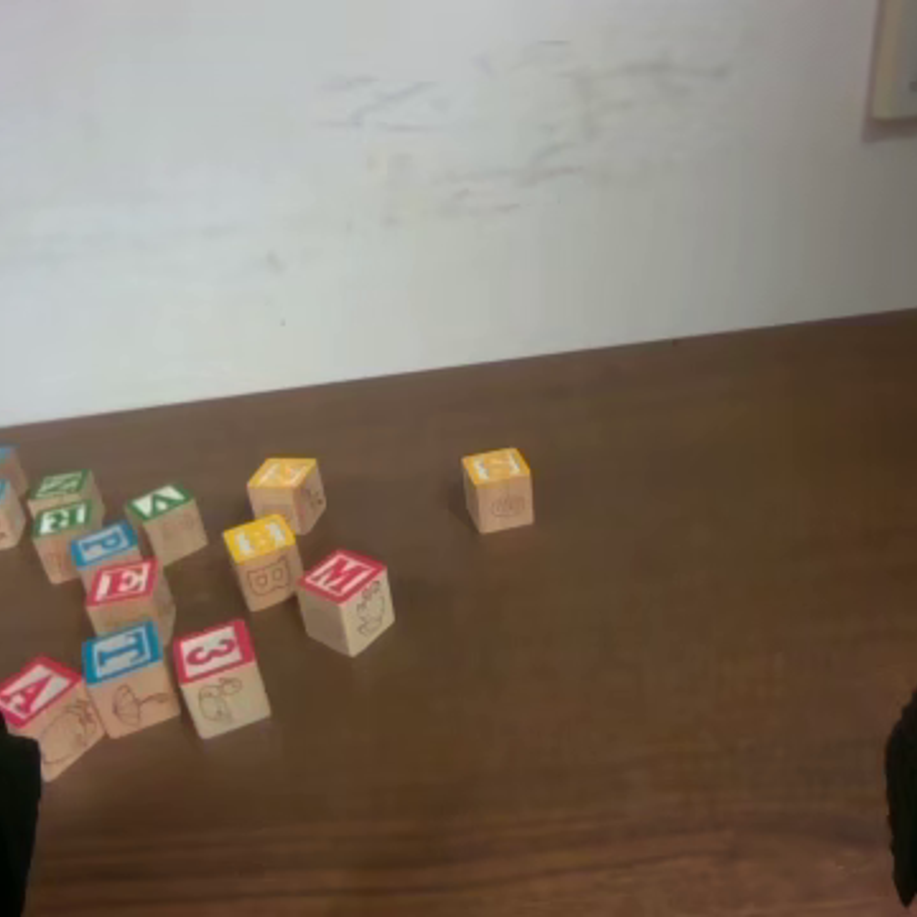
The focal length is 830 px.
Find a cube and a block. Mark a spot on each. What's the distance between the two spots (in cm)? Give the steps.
Cube: pixel (131, 686), depth ≈ 32.9 cm
Block: pixel (215, 663), depth ≈ 32.8 cm
Offset in the image plane ≈ 3.5 cm
Depth offset = 32.9 - 32.8 = 0.1 cm
Straight-line distance = √(offset in the image plane² + depth offset²) = √(3.5² + 0.1²) = 3.5 cm
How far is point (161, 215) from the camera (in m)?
0.57
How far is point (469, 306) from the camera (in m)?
0.61
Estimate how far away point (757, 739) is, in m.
0.30
